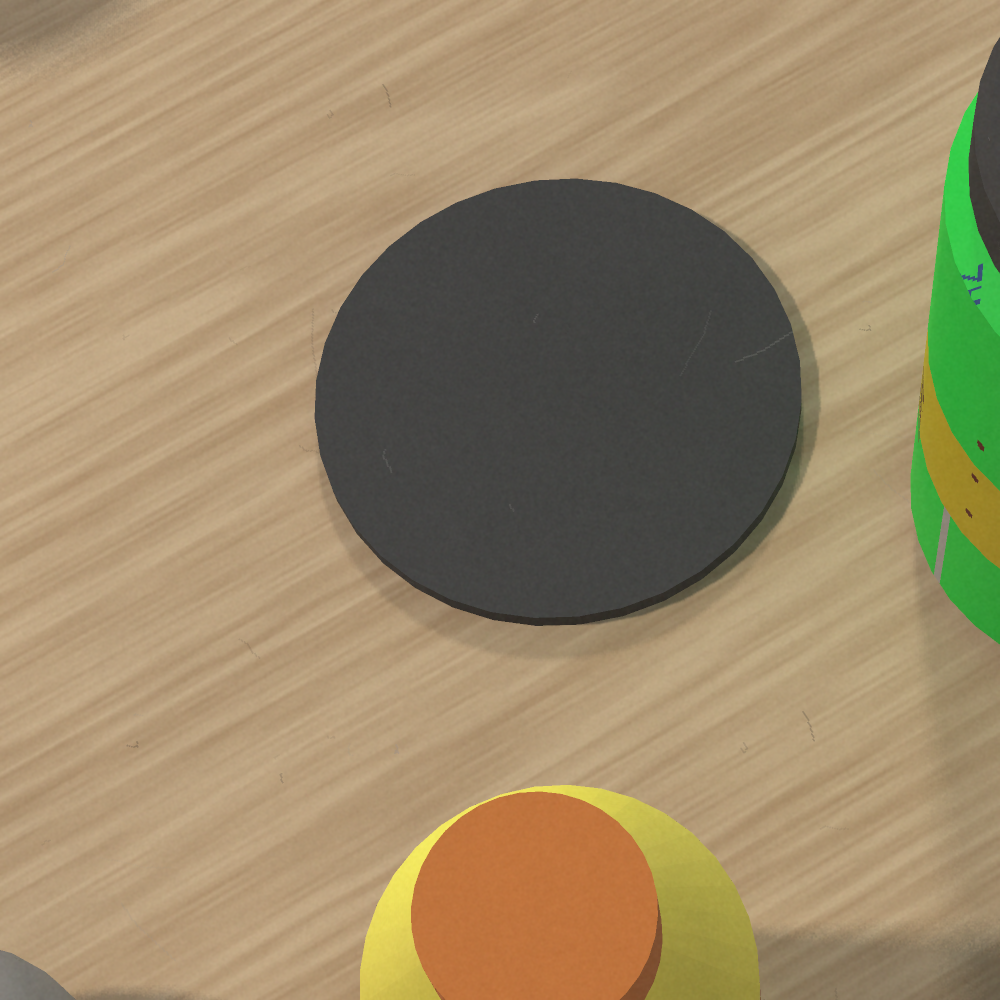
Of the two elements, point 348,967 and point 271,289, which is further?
point 271,289

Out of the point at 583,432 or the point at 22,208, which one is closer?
the point at 583,432

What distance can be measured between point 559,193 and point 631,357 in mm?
38

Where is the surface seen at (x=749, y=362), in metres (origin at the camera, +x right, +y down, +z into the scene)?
(0.046, -0.025, 0.452)

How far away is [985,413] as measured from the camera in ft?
1.177

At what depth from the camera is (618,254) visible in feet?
1.522

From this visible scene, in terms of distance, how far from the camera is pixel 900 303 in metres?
0.458

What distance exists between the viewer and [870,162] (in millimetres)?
471

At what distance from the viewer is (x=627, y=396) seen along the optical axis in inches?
17.79

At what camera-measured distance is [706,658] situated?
43.4cm

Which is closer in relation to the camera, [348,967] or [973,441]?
[973,441]

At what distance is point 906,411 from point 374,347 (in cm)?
9.9

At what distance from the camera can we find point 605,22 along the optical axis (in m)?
0.490

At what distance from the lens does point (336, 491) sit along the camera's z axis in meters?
0.450

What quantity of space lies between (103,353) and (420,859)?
16.9 cm

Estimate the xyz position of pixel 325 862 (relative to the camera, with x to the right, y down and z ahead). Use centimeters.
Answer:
(-3.0, 6.2, 42.6)

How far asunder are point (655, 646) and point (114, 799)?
0.099m
